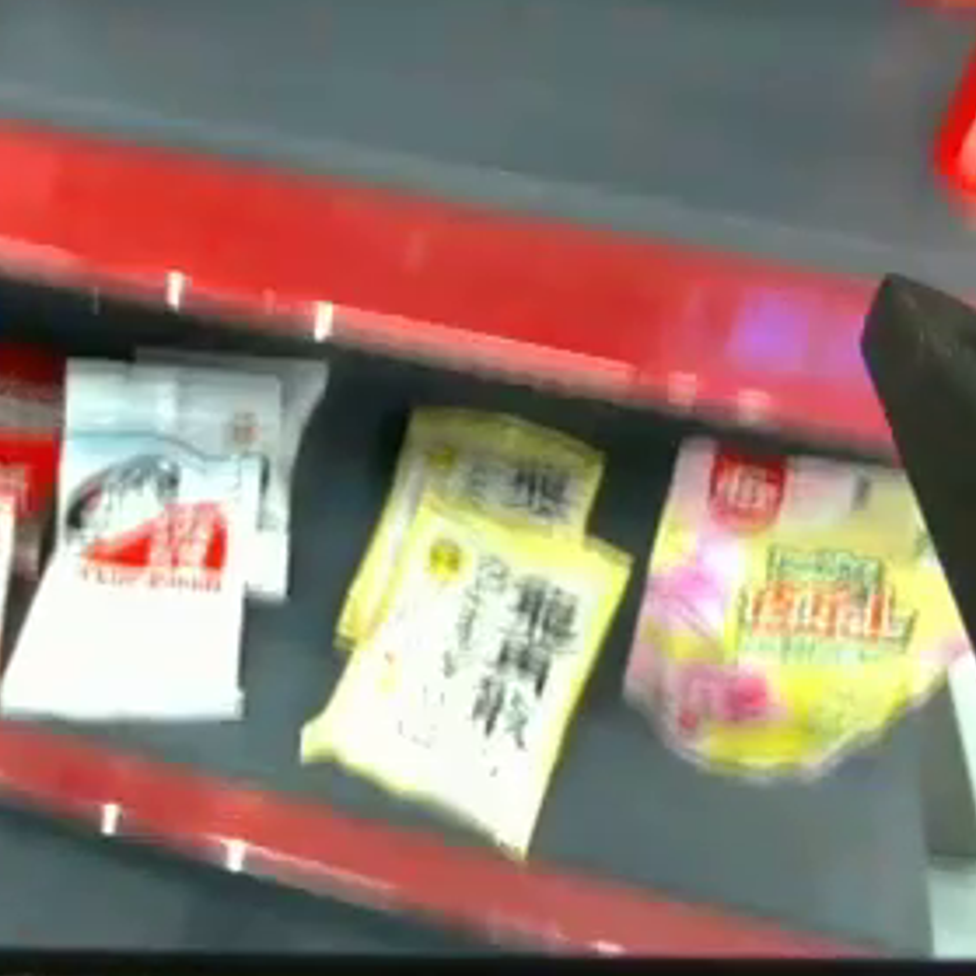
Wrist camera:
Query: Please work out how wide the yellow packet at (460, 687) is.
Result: Around 11.6 cm.
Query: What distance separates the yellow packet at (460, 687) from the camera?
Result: Around 65.0 cm.
